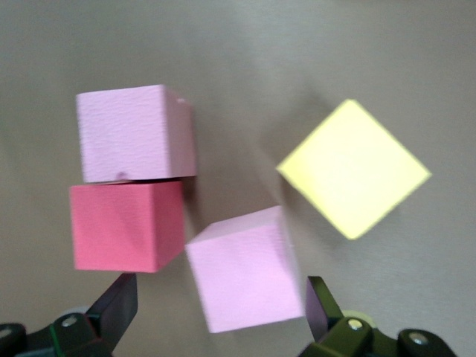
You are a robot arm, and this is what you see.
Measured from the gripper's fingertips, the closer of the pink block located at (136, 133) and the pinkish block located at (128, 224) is the pinkish block.
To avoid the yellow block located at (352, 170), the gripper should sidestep left.
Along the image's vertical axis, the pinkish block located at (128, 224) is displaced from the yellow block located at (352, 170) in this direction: down.
